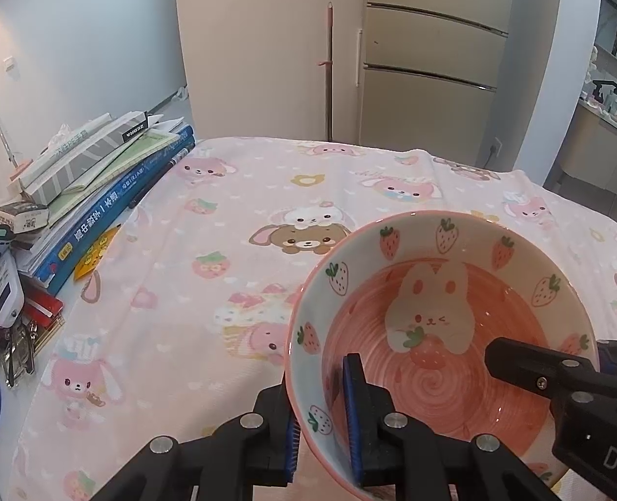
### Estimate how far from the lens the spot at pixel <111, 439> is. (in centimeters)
about 12.8 cm

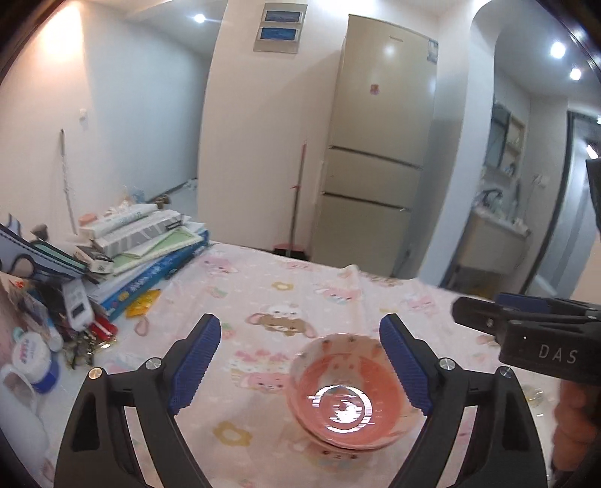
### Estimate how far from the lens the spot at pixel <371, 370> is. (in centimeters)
about 21.8 cm

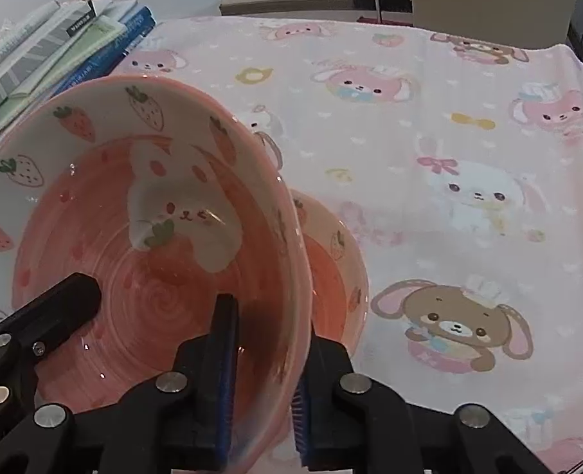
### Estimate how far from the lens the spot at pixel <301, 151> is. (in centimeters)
about 28.6 cm

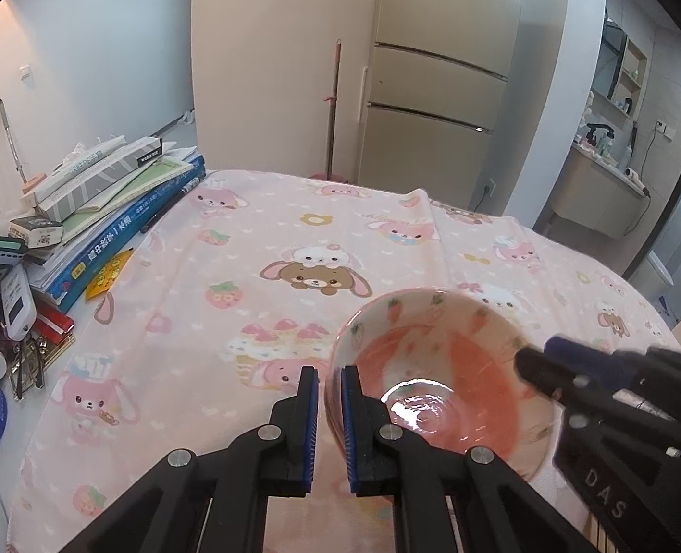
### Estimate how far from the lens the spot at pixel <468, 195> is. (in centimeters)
about 119.6 cm

